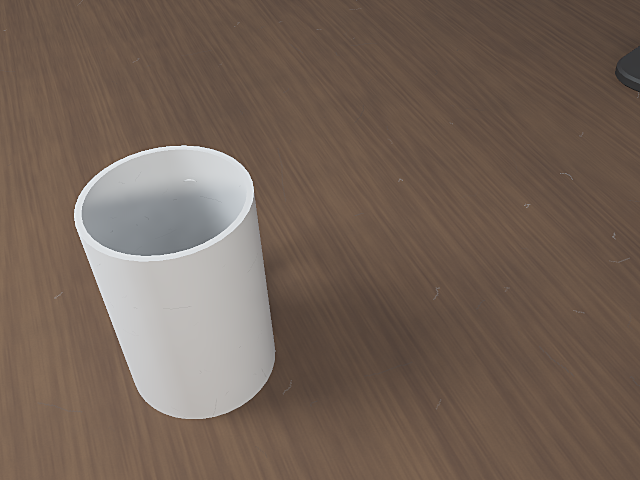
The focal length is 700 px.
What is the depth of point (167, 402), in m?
0.339
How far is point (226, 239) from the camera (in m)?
0.280
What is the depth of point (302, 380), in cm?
36.0
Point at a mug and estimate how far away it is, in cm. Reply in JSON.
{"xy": [186, 297], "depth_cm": 28.6}
